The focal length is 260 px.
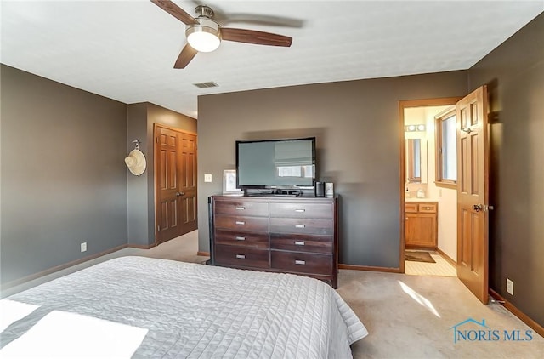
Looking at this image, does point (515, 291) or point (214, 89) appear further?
point (214, 89)

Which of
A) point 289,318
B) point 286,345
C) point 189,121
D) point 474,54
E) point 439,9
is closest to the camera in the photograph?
point 286,345

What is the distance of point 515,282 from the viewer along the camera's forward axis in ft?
7.47

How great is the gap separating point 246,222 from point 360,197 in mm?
1529

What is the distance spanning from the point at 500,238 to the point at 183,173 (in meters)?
4.95

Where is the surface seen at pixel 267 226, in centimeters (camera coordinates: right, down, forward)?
(-6, 57, 311)

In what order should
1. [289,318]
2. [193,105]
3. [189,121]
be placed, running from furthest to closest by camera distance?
[189,121] → [193,105] → [289,318]

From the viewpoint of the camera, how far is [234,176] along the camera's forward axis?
3.73 m

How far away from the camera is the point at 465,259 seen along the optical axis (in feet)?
9.38

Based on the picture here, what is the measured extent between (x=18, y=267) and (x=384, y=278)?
428 cm

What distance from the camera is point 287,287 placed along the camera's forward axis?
1.50 m

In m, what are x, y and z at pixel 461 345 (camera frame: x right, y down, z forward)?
(1.38, 1.22, 1.89)

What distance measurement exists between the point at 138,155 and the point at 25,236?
1817 mm

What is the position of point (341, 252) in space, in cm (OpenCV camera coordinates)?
(93, 97, 346)

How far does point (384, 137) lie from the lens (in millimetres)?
3312

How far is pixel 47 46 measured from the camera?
8.04 ft

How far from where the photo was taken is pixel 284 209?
3041mm

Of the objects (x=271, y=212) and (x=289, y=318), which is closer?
(x=289, y=318)

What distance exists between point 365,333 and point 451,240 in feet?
8.85

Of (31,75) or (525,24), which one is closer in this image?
(525,24)

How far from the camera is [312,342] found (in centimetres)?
105

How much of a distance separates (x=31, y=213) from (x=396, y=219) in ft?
14.7

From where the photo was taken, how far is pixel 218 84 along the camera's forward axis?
11.6ft
